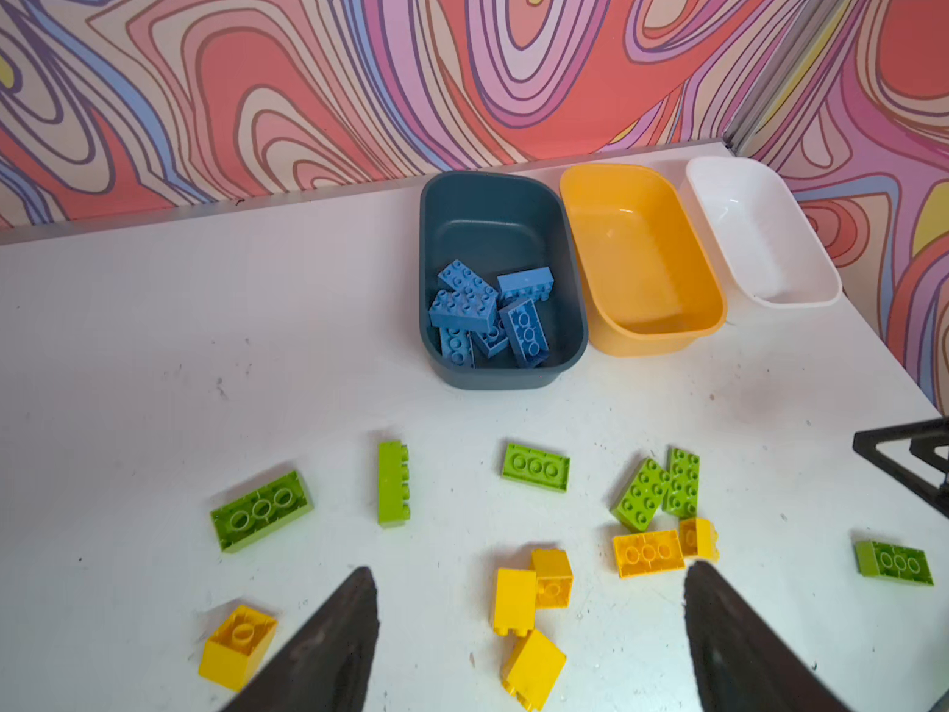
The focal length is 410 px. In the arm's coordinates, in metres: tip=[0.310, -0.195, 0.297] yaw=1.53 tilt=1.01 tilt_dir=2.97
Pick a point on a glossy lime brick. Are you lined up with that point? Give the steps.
Glossy lime brick: pixel (276, 504)
Spot straight below the gripper: (449, 612)
Error right in the image: about -0.145 m
Error up in the image: about 0.070 m
Image right, in the arm's axes = (cos(yaw), sin(yaw)) = (cos(1.53), sin(1.53)) = (0.041, 0.999)
Image up, in the arm's axes = (-sin(yaw), cos(yaw)) = (-0.999, 0.041)
Move = error right * image right + error up * image up = -0.145 * (0.041, 0.999) + 0.070 * (-0.999, 0.041) = (-0.076, -0.142) m
New position = tip + move = (0.310, -0.195) + (-0.076, -0.142) = (0.234, -0.337) m
Length of the move = sqrt((-0.076)^2 + (-0.142)^2) = 0.161 m
Lined up (within 0.02 m)? 0.161 >= 0.02, so no
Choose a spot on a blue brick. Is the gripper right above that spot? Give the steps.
Blue brick: pixel (520, 318)
Spot straight below the gripper: (449, 612)
Error right in the image: about 0.047 m
Error up in the image: about 0.243 m
Image right, in the arm's axes = (cos(yaw), sin(yaw)) = (cos(1.53), sin(1.53)) = (0.041, 0.999)
Image up, in the arm's axes = (-sin(yaw), cos(yaw)) = (-0.999, 0.041)
Move = error right * image right + error up * image up = 0.047 * (0.041, 0.999) + 0.243 * (-0.999, 0.041) = (-0.241, 0.057) m
New position = tip + move = (0.310, -0.195) + (-0.241, 0.057) = (0.069, -0.138) m
Length of the move = sqrt((-0.241)^2 + 0.057^2) = 0.248 m
Lined up (within 0.02 m)? 0.248 >= 0.02, so no
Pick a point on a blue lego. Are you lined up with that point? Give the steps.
Blue lego: pixel (528, 283)
Spot straight below the gripper: (449, 612)
Error right in the image: about 0.060 m
Error up in the image: about 0.298 m
Image right, in the arm's axes = (cos(yaw), sin(yaw)) = (cos(1.53), sin(1.53)) = (0.041, 0.999)
Image up, in the arm's axes = (-sin(yaw), cos(yaw)) = (-0.999, 0.041)
Move = error right * image right + error up * image up = 0.060 * (0.041, 0.999) + 0.298 * (-0.999, 0.041) = (-0.295, 0.072) m
New position = tip + move = (0.310, -0.195) + (-0.295, 0.072) = (0.015, -0.123) m
Length of the move = sqrt((-0.295)^2 + 0.072^2) = 0.304 m
Lined up (within 0.02 m)? 0.304 >= 0.02, so no
